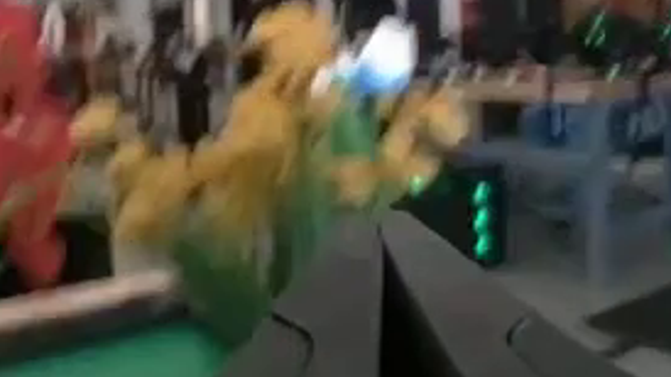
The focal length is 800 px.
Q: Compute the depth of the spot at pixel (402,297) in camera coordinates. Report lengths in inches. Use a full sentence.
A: Looking through the camera, the spot at pixel (402,297) is about 3.3 inches away.
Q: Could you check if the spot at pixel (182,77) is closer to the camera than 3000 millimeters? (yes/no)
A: no
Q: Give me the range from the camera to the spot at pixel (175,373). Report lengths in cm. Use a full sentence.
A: The distance between the lens and the spot at pixel (175,373) is 73.7 centimeters.
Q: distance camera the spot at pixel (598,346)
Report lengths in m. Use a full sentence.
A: The estimated depth of the spot at pixel (598,346) from the camera is 2.825 meters.
